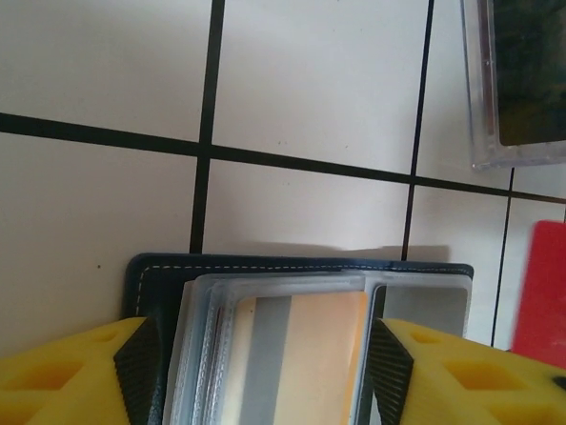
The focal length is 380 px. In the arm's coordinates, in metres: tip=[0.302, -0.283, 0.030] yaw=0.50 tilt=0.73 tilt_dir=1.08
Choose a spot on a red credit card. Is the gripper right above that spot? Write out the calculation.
Red credit card: at (539, 338)
Spot straight below the gripper: (240, 321)
Offset right in the image ≈ 0.079 m
Offset up in the image ≈ -0.010 m
Image right, in the arm's axes = (cos(yaw), sin(yaw)) = (cos(0.50), sin(0.50)) = (0.878, 0.479)
Image up, in the arm's axes = (-sin(yaw), cos(yaw)) = (-0.479, 0.878)
Move = offset right * image right + offset up * image up = 0.079 * (0.878, 0.479) + (-0.010) * (-0.479, 0.878) = (0.074, 0.029) m
New position = tip + move = (0.302, -0.283) + (0.074, 0.029) = (0.376, -0.254) m
Distance to move = sqrt(0.074^2 + 0.029^2) = 0.079 m
Lined up (within 0.02 m)? 0.079 >= 0.02, so no
